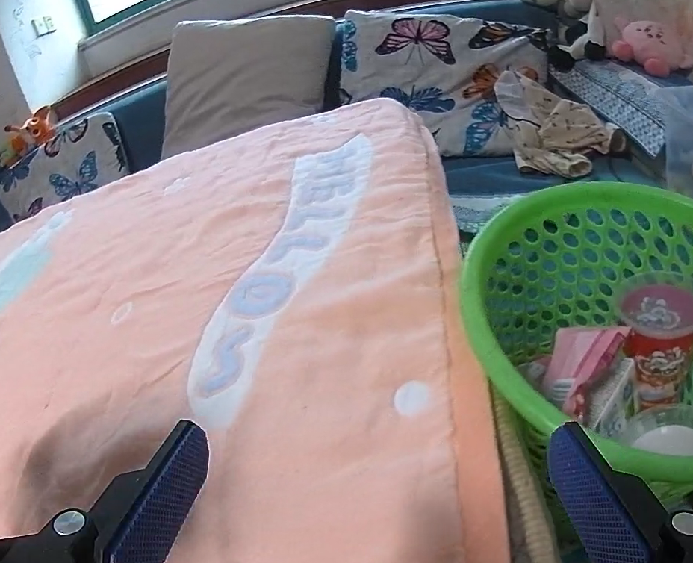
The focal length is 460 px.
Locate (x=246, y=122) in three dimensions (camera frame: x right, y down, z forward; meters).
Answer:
(-0.280, -0.437, 1.200)

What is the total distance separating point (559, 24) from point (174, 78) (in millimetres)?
1169

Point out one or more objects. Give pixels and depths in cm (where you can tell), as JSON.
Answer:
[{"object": "pink wrapper", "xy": [584, 360], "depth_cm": 31.0}, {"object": "red cup", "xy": [662, 334], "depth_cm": 30.0}, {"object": "clear lid", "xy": [670, 437]}]

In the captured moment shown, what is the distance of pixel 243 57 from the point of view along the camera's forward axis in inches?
46.26

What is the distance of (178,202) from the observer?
1.779 feet

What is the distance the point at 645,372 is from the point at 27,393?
54.8 cm

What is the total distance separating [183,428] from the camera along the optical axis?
0.105 metres

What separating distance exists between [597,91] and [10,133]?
6.515 feet

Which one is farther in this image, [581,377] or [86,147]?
[86,147]

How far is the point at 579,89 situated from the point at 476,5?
416 millimetres

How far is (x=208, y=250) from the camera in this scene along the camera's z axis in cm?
43.0

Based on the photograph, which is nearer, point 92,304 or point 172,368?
point 172,368

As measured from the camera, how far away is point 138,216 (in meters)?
0.550

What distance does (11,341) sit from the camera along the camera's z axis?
0.416 meters

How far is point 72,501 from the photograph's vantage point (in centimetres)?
23.8

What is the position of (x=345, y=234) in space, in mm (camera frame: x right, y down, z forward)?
(-1, -40, 391)

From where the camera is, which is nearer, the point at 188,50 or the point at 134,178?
the point at 134,178

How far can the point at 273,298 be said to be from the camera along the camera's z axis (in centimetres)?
34.8
